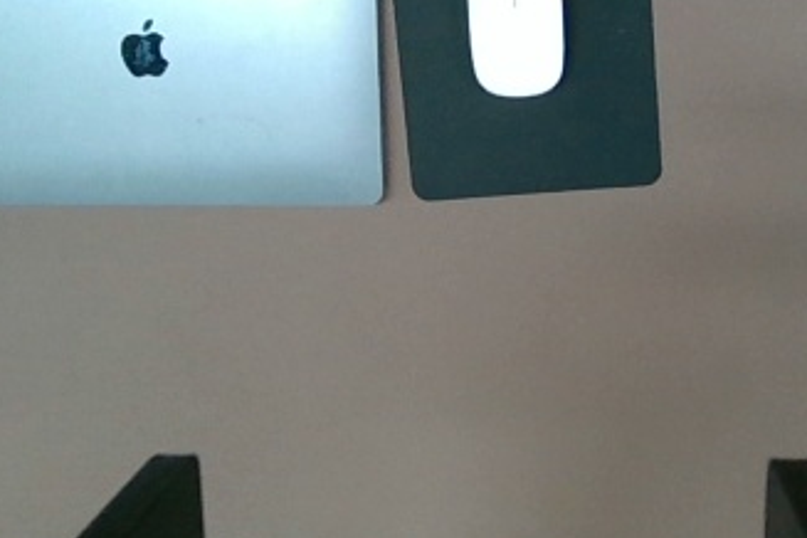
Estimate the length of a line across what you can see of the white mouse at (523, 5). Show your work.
Real span ≈ 5.7 cm
Edges: (470, 8), (561, 3)
Span in the image = sqrt((561 - 470)^2 + (8 - 3)^2) = 91 px
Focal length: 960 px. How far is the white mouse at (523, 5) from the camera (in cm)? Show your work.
Distance from the camera = focal length * real span / span in the image = 960 * 5.7 / 91 = 60.1 cm
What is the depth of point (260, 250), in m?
0.64
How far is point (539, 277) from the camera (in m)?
0.64
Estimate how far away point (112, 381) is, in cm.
65.8
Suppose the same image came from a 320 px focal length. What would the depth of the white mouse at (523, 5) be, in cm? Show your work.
Distance from the camera = focal length * real span / span in the image = 320 * 5.7 / 91 = 20.0 cm
